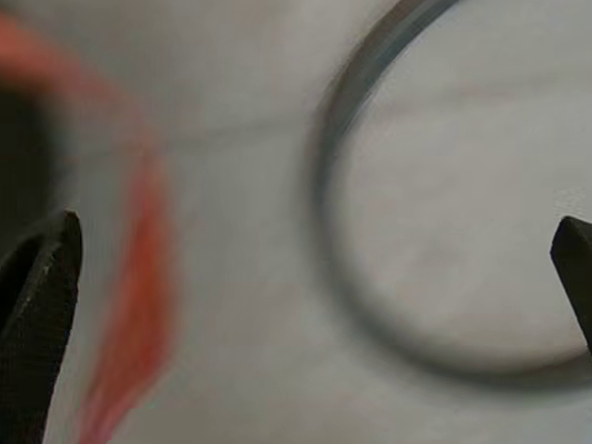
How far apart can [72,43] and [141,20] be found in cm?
3.3

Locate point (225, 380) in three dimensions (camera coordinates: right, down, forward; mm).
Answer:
(-42, 92, 362)

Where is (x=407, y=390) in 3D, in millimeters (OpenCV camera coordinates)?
(65, 101, 374)

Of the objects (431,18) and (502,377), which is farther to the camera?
(502,377)

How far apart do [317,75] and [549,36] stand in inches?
4.07

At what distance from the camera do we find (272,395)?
0.369 metres

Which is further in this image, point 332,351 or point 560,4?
point 332,351

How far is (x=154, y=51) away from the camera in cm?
28.2

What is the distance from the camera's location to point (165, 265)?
32.9 cm

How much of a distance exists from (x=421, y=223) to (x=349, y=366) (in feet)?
0.316

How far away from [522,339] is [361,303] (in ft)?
0.322

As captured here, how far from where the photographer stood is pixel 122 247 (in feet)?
1.063

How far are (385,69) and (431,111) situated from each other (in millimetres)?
31

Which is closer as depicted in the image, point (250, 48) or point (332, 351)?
point (250, 48)

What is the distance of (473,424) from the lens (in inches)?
15.46

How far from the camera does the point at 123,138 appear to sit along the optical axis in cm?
29.9

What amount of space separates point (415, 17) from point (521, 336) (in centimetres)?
19.0

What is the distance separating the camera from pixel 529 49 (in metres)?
0.290

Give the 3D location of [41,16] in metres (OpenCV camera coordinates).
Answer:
(-0.111, -0.089, 0.274)

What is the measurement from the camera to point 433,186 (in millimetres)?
317

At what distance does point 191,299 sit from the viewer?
0.337 meters
